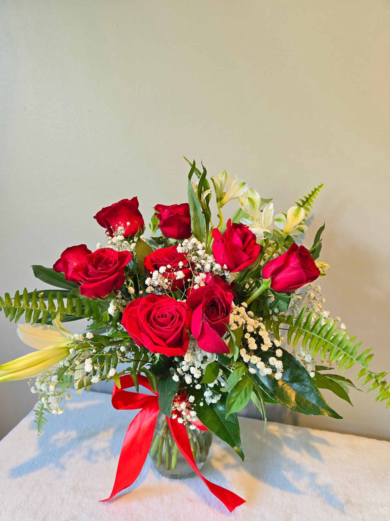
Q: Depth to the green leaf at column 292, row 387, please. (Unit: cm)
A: 50.8
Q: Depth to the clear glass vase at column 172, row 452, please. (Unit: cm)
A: 61.5
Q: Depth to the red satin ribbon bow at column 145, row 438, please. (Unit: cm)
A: 59.0
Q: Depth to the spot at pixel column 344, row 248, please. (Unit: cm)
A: 71.9
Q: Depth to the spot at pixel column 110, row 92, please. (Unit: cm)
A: 74.2
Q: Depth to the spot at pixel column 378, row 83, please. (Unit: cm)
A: 65.3
